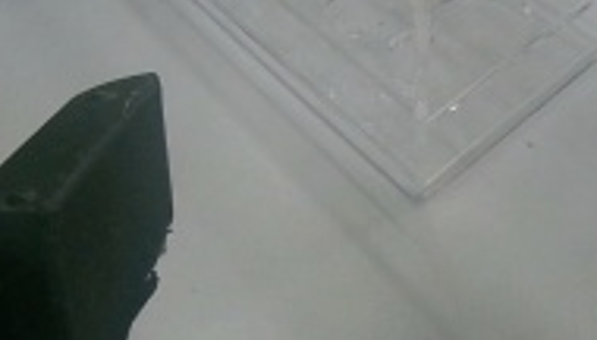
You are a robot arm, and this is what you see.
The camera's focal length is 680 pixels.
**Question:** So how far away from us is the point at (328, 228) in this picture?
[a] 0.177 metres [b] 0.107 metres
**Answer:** [a] 0.177 metres

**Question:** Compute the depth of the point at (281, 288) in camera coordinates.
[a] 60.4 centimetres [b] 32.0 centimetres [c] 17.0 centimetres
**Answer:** [c] 17.0 centimetres

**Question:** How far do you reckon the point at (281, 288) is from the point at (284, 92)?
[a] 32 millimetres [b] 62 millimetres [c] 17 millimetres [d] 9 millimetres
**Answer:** [b] 62 millimetres

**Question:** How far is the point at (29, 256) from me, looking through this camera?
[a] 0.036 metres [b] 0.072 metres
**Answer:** [b] 0.072 metres

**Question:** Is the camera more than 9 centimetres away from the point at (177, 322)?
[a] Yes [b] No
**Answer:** [a] Yes

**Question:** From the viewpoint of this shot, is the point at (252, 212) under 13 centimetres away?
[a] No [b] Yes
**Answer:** [a] No

